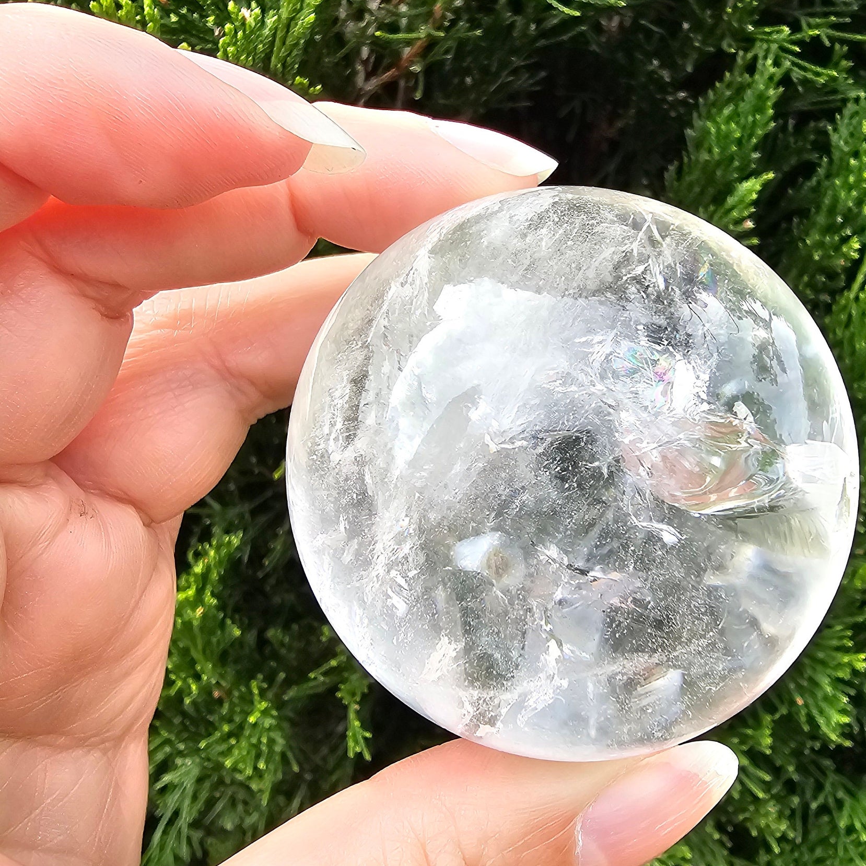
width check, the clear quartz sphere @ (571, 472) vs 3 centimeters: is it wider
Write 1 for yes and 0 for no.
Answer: 1
